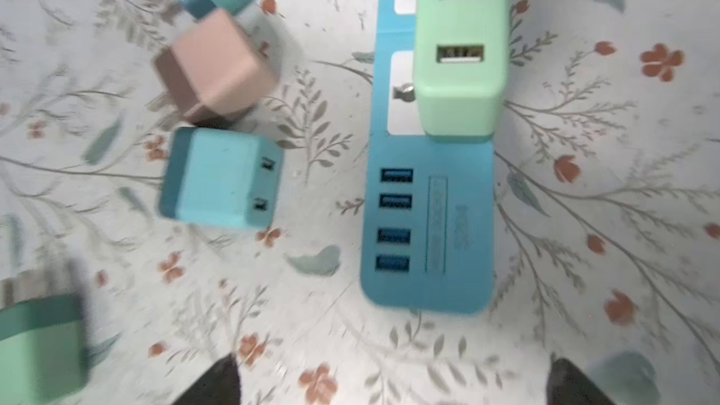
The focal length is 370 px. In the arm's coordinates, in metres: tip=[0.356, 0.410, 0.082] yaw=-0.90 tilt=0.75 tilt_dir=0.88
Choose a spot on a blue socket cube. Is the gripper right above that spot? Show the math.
Blue socket cube: at (225, 167)
Where the gripper would land: (419, 336)
Offset right in the image ≈ -0.081 m
Offset up in the image ≈ 0.067 m
Image right, in the arm's axes = (cos(yaw), sin(yaw)) = (cos(-0.90), sin(-0.90)) = (0.622, -0.783)
Image up, in the arm's axes = (-sin(yaw), cos(yaw)) = (0.783, 0.622)
Move = offset right · image right + offset up · image up = -0.081 · (0.622, -0.783) + 0.067 · (0.783, 0.622) = (0.002, 0.105) m
Target = tip + move = (0.356, 0.410) + (0.002, 0.105) = (0.358, 0.515) m
Length of the move = √(0.002² + 0.105²) = 0.105 m
Lined up (within 0.02 m)? 0.105 ≥ 0.02, so no
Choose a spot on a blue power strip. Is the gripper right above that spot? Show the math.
Blue power strip: at (429, 180)
Where the gripper would land: (419, 336)
Offset right in the image ≈ 0.009 m
Offset up in the image ≈ 0.057 m
Image right, in the arm's axes = (cos(yaw), sin(yaw)) = (cos(-0.90), sin(-0.90)) = (0.622, -0.783)
Image up, in the arm's axes = (-sin(yaw), cos(yaw)) = (0.783, 0.622)
Move = offset right · image right + offset up · image up = 0.009 · (0.622, -0.783) + 0.057 · (0.783, 0.622) = (0.050, 0.028) m
Target = tip + move = (0.356, 0.410) + (0.050, 0.028) = (0.406, 0.438) m
Length of the move = √(0.050² + 0.028²) = 0.057 m
Lined up (within 0.02 m)? 0.057 ≥ 0.02, so no
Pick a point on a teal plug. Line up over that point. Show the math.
Teal plug: at (462, 53)
Where the gripper would land: (419, 336)
Offset right in the image ≈ 0.022 m
Offset up in the image ≈ 0.079 m
Image right, in the arm's axes = (cos(yaw), sin(yaw)) = (cos(-0.90), sin(-0.90)) = (0.622, -0.783)
Image up, in the arm's axes = (-sin(yaw), cos(yaw)) = (0.783, 0.622)
Move = offset right · image right + offset up · image up = 0.022 · (0.622, -0.783) + 0.079 · (0.783, 0.622) = (0.076, 0.032) m
Target = tip + move = (0.356, 0.410) + (0.076, 0.032) = (0.432, 0.442) m
Length of the move = √(0.076² + 0.032²) = 0.082 m
Lined up to begin with (within 0.02 m)? 0.082 ≥ 0.02, so no
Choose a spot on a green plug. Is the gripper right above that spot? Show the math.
Green plug: at (22, 351)
Where the gripper would land: (419, 336)
Offset right in the image ≈ -0.176 m
Offset up in the image ≈ -0.007 m
Image right, in the arm's axes = (cos(yaw), sin(yaw)) = (cos(-0.90), sin(-0.90)) = (0.622, -0.783)
Image up, in the arm's axes = (-sin(yaw), cos(yaw)) = (0.783, 0.622)
Move = offset right · image right + offset up · image up = -0.176 · (0.622, -0.783) + (-0.007) · (0.783, 0.622) = (-0.115, 0.133) m
Target = tip + move = (0.356, 0.410) + (-0.115, 0.133) = (0.241, 0.543) m
Length of the move = √((-0.115)² + 0.133²) = 0.176 m
Lined up (within 0.02 m)? 0.176 ≥ 0.02, so no
